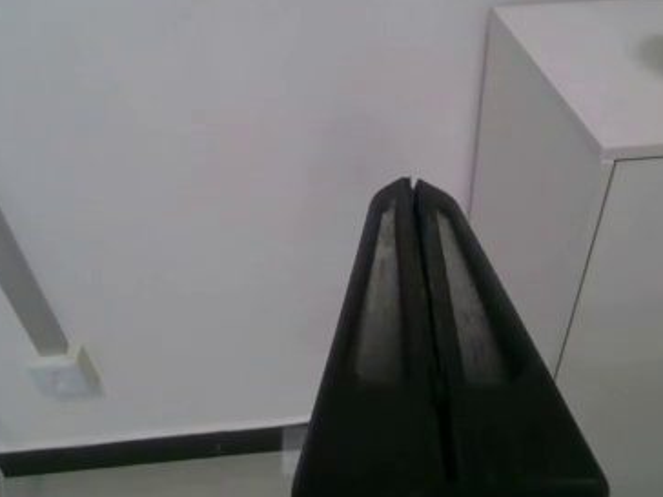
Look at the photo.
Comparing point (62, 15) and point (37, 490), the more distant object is point (37, 490).
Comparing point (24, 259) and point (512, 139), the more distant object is point (24, 259).
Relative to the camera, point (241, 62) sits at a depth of 52.7 centimetres.
